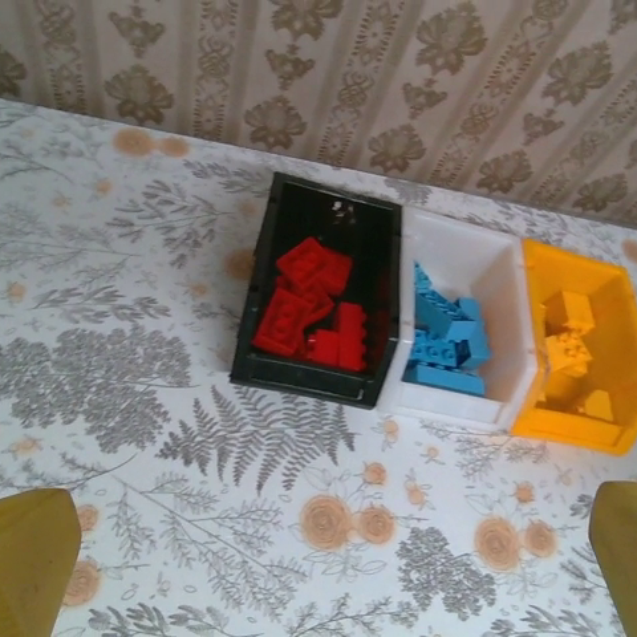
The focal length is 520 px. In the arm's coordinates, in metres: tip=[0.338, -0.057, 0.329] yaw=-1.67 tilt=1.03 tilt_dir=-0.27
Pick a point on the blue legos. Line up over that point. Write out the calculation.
Blue legos: at (447, 344)
Where the gripper would land: (206, 604)
Offset right in the picture ≈ 0.194 m
Offset up in the picture ≈ 0.212 m
Picture right, in the arm's axes = (cos(yaw), sin(yaw)) = (cos(-1.67), sin(-1.67)) = (-0.099, -0.995)
Picture up, in the arm's axes = (-sin(yaw), cos(yaw)) = (0.995, -0.099)
Move = offset right × picture right + offset up × picture up = 0.194 × (-0.099, -0.995) + 0.212 × (0.995, -0.099) = (0.192, -0.214) m
Goal = tip + move = (0.338, -0.057) + (0.192, -0.214) = (0.530, -0.271) m
Distance to move = √(0.192² + (-0.214)²) = 0.288 m
Lined up already (within 0.02 m)? 0.288 ≥ 0.02, so no
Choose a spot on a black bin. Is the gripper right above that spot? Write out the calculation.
Black bin: at (300, 384)
Where the gripper would land: (206, 604)
Offset right in the picture ≈ 0.053 m
Offset up in the picture ≈ 0.152 m
Picture right, in the arm's axes = (cos(yaw), sin(yaw)) = (cos(-1.67), sin(-1.67)) = (-0.099, -0.995)
Picture up, in the arm's axes = (-sin(yaw), cos(yaw)) = (0.995, -0.099)
Move = offset right × picture right + offset up × picture up = 0.053 × (-0.099, -0.995) + 0.152 × (0.995, -0.099) = (0.146, -0.068) m
Goal = tip + move = (0.338, -0.057) + (0.146, -0.068) = (0.484, -0.125) m
Distance to move = √(0.146² + (-0.068)²) = 0.161 m
Lined up (within 0.02 m)? 0.161 ≥ 0.02, so no
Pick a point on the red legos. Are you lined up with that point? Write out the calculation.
Red legos: at (313, 311)
Where the gripper would land: (206, 604)
Offset right in the picture ≈ 0.065 m
Offset up in the picture ≈ 0.227 m
Picture right, in the arm's axes = (cos(yaw), sin(yaw)) = (cos(-1.67), sin(-1.67)) = (-0.099, -0.995)
Picture up, in the arm's axes = (-sin(yaw), cos(yaw)) = (0.995, -0.099)
Move = offset right × picture right + offset up × picture up = 0.065 × (-0.099, -0.995) + 0.227 × (0.995, -0.099) = (0.219, -0.087) m
Goal = tip + move = (0.338, -0.057) + (0.219, -0.087) = (0.557, -0.144) m
Distance to move = √(0.219² + (-0.087)²) = 0.236 m
Lined up (within 0.02 m)? 0.236 ≥ 0.02, so no
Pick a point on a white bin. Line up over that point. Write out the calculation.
White bin: at (498, 287)
Where the gripper would land: (206, 604)
Offset right in the picture ≈ 0.241 m
Offset up in the picture ≈ 0.267 m
Picture right, in the arm's axes = (cos(yaw), sin(yaw)) = (cos(-1.67), sin(-1.67)) = (-0.099, -0.995)
Picture up, in the arm's axes = (-sin(yaw), cos(yaw)) = (0.995, -0.099)
Move = offset right × picture right + offset up × picture up = 0.241 × (-0.099, -0.995) + 0.267 × (0.995, -0.099) = (0.242, -0.266) m
Goal = tip + move = (0.338, -0.057) + (0.242, -0.266) = (0.580, -0.323) m
Distance to move = √(0.242² + (-0.266)²) = 0.360 m
Lined up already (within 0.02 m)? 0.360 ≥ 0.02, so no
